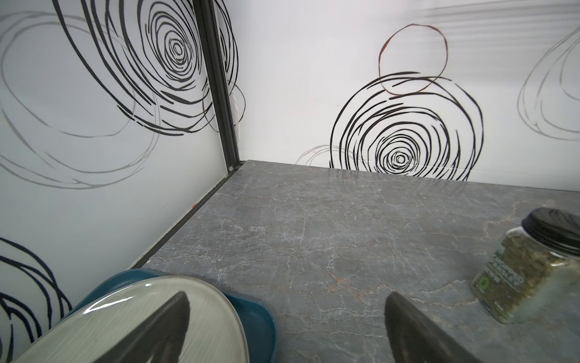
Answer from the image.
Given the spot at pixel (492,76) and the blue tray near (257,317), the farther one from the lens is the spot at pixel (492,76).
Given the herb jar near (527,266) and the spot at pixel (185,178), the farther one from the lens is the spot at pixel (185,178).
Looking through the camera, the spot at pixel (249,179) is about 45.6cm away.
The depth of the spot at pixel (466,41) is 36.4cm.
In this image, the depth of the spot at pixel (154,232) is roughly 36.3cm.
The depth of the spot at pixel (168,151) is 38.2cm.
